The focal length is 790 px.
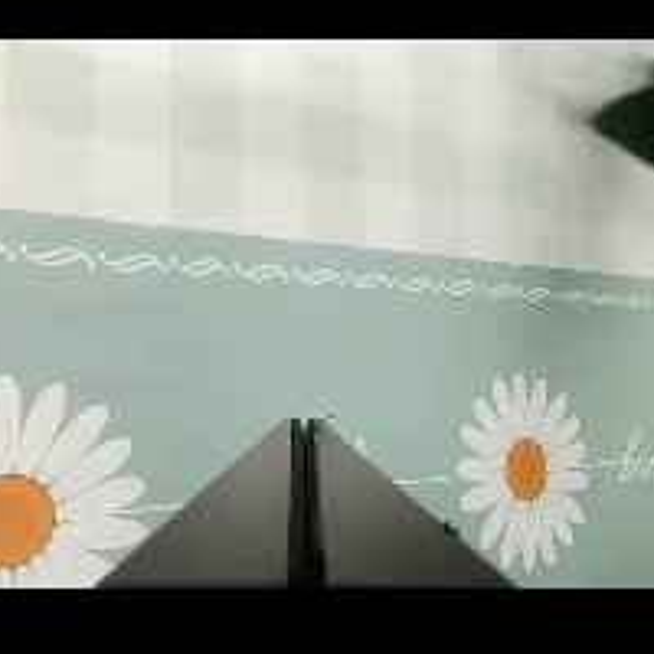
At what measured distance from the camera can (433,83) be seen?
48.3 centimetres

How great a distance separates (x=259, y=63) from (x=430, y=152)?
120 mm

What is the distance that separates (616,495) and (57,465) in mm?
373

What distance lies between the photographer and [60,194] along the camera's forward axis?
34.9 centimetres

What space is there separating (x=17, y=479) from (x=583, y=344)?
37.0 centimetres

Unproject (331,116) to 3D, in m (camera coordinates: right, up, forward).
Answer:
(0.003, 0.118, 0.438)

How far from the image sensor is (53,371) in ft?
1.109

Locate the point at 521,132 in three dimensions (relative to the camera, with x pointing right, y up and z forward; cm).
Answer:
(12.9, 13.0, 52.4)

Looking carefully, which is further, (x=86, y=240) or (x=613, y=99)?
(x=613, y=99)

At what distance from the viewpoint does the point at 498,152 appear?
509 mm

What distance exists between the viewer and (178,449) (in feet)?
1.197

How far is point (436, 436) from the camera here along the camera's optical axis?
17.80 inches

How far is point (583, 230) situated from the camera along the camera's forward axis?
54.7 centimetres

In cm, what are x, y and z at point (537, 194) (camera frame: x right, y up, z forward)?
(14.1, 8.8, 52.6)

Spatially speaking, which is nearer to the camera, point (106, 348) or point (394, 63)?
point (106, 348)

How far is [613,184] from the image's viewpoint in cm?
57.2

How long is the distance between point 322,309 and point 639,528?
0.289 metres

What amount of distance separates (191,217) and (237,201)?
0.091ft

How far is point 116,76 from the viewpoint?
0.370m

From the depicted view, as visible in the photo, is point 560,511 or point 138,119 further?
point 560,511
